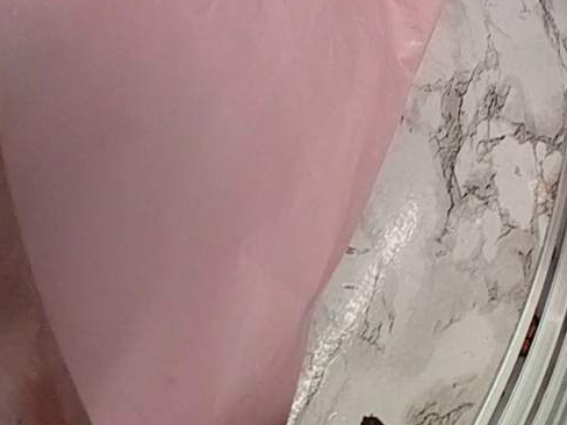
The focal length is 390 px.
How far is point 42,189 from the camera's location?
0.404 ft

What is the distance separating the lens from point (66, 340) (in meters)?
0.11

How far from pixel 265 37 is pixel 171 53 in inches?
1.71

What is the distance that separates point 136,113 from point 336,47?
0.10m

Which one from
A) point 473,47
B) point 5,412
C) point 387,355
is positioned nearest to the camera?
point 5,412

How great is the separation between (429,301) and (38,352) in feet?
0.51

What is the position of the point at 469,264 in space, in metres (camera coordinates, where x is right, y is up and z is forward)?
(0.089, -0.024, 0.172)

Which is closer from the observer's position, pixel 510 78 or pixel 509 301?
pixel 509 301

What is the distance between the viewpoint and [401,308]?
0.512 feet

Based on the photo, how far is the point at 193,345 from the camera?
0.12 m

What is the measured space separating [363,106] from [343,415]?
0.434ft

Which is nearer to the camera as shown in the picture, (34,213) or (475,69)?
(34,213)

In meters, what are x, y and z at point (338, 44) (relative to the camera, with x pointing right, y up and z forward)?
(0.027, 0.081, 0.178)

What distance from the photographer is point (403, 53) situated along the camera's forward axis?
192 mm

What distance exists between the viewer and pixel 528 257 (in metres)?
0.19

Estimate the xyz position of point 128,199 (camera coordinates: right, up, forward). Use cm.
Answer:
(-5.5, 0.5, 13.1)

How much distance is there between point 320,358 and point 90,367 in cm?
8.4

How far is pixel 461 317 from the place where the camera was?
16.4 cm

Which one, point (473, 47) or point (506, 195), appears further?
point (473, 47)

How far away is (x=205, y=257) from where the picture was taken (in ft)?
0.44

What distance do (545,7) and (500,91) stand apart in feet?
0.55

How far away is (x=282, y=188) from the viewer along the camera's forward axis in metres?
0.15

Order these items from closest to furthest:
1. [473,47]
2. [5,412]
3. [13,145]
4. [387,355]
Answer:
[5,412], [13,145], [387,355], [473,47]
